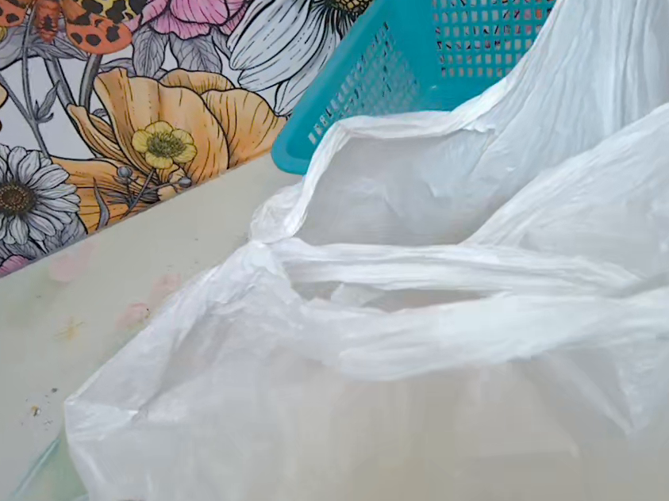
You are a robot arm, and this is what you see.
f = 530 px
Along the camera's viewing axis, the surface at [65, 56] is 22 inches out.
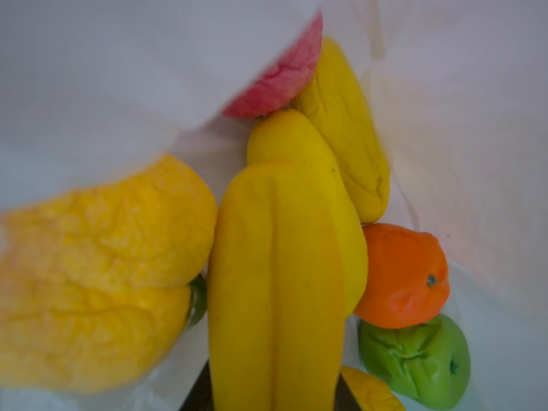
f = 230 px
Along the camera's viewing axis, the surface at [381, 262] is 6 inches out.
